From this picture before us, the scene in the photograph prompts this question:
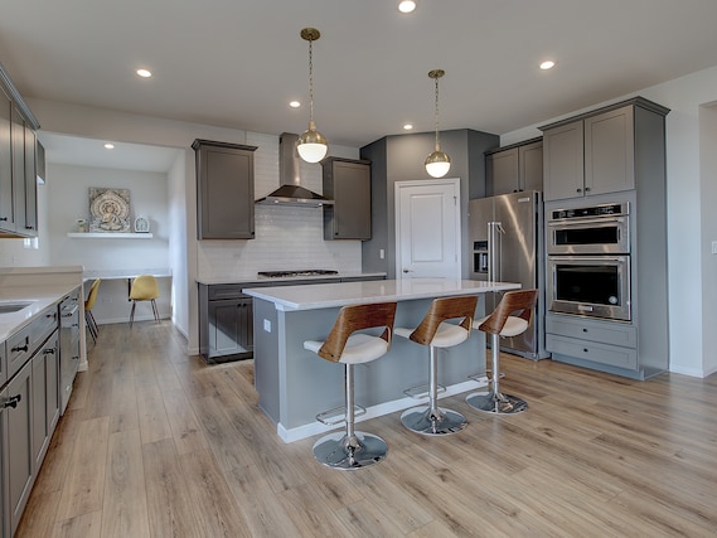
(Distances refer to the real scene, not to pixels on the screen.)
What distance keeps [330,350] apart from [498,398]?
1.65m

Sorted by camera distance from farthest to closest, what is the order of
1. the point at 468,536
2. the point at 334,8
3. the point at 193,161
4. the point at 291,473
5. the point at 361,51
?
1. the point at 193,161
2. the point at 361,51
3. the point at 334,8
4. the point at 291,473
5. the point at 468,536

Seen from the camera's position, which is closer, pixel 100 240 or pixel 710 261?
pixel 710 261

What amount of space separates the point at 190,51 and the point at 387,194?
3.02 meters

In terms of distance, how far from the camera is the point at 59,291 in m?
3.35

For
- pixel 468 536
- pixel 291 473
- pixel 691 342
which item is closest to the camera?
pixel 468 536

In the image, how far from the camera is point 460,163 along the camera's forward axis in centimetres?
530

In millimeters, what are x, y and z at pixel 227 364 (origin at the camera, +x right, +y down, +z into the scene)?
(-1490, 1089, 4551)

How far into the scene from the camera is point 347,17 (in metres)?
2.77

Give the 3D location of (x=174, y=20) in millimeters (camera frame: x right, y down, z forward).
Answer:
(-1276, -1721, 2775)

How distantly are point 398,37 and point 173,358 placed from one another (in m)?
4.16

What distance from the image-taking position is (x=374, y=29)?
2.93 meters

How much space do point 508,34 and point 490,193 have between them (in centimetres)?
258

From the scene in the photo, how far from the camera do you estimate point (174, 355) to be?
4.90 metres

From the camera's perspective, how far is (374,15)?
2.75 m

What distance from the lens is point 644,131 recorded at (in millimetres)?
3728

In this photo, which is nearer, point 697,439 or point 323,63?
point 697,439

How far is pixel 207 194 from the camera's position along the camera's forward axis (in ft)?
15.6

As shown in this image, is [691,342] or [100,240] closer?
[691,342]

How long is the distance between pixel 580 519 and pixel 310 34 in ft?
11.1

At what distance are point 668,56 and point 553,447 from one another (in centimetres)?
337

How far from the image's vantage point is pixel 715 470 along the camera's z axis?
2.21 m

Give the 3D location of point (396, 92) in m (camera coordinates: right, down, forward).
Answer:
(0.38, -1.79, 4.08)
